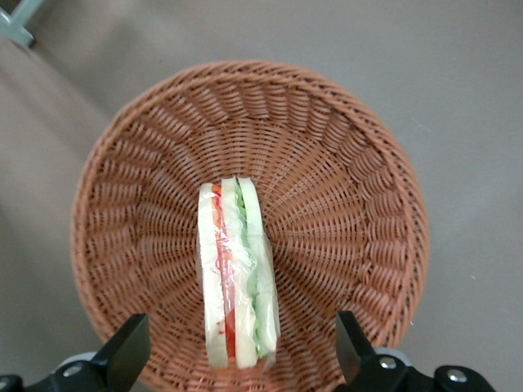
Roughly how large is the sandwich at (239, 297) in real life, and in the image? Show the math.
Physical span ≈ 14.0 cm
Edge pixels: (227, 178), (246, 367)
Apparent span = sqrt((246 - 227)^2 + (367 - 178)^2) = 190 px
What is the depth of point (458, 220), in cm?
29.6
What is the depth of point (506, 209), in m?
0.292
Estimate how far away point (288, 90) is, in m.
0.253
